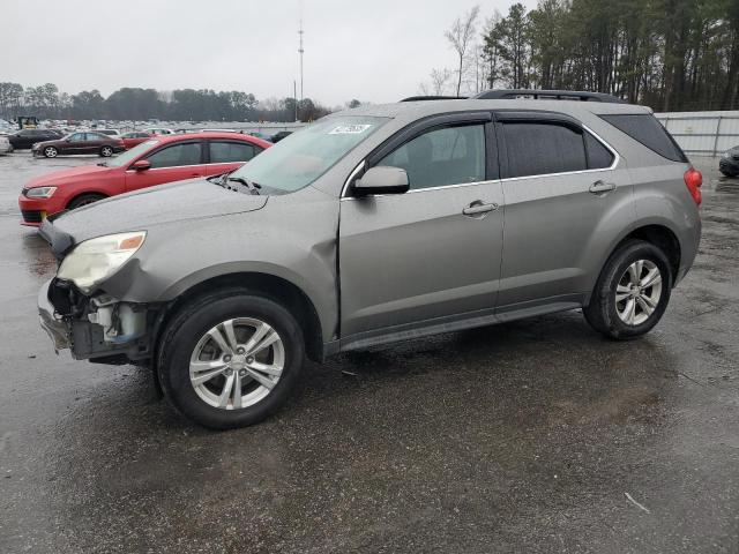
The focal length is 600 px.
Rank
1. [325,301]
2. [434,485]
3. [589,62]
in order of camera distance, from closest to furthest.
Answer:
[434,485] < [325,301] < [589,62]

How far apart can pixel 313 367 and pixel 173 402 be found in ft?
4.11

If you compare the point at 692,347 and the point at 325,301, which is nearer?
the point at 325,301

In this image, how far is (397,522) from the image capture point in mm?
2596

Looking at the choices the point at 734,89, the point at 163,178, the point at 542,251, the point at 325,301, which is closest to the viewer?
the point at 325,301

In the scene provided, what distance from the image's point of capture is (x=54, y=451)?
10.3 feet

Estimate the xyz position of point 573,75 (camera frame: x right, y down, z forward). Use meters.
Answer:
(22.79, -22.54, 67.06)

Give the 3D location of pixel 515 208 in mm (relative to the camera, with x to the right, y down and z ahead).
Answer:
(973, -458, 3996)

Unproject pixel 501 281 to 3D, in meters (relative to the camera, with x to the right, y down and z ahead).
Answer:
(0.89, 0.03, 4.05)

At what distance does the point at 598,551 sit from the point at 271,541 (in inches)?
52.2

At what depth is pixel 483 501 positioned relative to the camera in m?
2.74

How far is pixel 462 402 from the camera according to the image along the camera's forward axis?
373 cm

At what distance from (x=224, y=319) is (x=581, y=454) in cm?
201

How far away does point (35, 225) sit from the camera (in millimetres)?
9312

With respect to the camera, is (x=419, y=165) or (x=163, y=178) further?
(x=163, y=178)

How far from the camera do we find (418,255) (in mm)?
3691

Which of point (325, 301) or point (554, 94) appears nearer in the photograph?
point (325, 301)

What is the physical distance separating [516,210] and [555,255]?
19.3 inches

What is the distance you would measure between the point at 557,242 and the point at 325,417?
2009 mm

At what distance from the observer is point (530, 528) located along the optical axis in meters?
2.56

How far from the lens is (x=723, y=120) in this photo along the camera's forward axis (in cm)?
3011

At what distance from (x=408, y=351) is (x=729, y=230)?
8.19 meters

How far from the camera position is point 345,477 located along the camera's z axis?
9.62 ft
